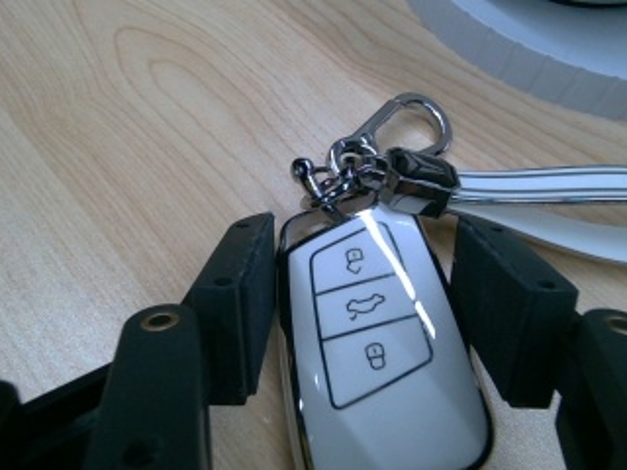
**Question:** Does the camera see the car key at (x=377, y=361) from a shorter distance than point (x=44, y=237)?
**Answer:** yes

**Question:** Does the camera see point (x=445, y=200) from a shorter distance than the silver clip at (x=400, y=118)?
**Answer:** yes

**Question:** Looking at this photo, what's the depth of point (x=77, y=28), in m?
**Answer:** Depth: 0.15 m.

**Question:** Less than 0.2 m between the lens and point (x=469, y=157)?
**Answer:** yes

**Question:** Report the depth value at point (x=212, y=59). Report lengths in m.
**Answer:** It's 0.15 m away.

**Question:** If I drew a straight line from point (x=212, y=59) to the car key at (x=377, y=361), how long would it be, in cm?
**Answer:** That's roughly 12 cm.

